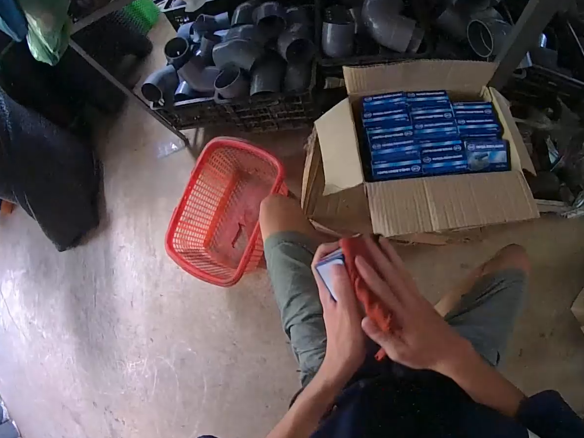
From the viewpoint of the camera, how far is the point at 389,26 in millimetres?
715

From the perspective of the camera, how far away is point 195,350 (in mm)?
1087

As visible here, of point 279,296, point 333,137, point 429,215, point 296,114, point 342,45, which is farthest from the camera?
point 296,114

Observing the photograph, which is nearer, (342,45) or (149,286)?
(342,45)

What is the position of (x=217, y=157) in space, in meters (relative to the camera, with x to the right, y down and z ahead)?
(-0.274, -0.219, 1.057)

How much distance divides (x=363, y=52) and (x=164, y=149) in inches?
39.25

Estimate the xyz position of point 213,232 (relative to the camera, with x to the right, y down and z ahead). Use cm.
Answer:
(-30.8, 5.2, 115.8)

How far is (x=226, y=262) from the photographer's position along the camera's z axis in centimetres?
113.7

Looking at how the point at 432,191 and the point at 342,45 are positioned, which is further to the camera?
the point at 342,45

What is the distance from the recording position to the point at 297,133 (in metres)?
1.06

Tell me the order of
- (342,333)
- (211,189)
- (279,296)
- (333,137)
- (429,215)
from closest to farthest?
(342,333)
(429,215)
(279,296)
(333,137)
(211,189)

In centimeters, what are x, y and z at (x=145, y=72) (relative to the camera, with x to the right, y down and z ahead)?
(-89.6, -83.7, 146.9)

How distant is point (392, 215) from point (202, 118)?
2.943 feet

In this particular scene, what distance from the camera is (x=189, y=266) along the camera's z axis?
92.4 cm

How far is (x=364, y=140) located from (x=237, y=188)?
2.226 feet

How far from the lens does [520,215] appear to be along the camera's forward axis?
0.43 m

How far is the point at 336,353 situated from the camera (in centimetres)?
32.2

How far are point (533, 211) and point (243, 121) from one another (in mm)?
913

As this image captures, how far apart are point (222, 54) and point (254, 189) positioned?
549 mm

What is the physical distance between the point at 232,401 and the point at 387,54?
136.7 cm

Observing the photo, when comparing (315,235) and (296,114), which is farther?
(296,114)

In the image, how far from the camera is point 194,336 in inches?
43.38

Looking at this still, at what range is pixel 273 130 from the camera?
41.38 inches
